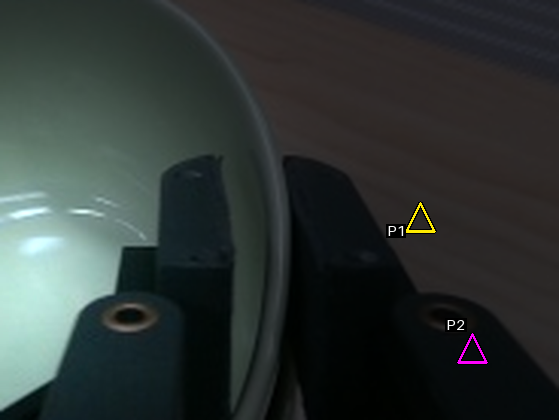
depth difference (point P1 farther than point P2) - 15.4 centimetres
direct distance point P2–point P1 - 15.7 centimetres
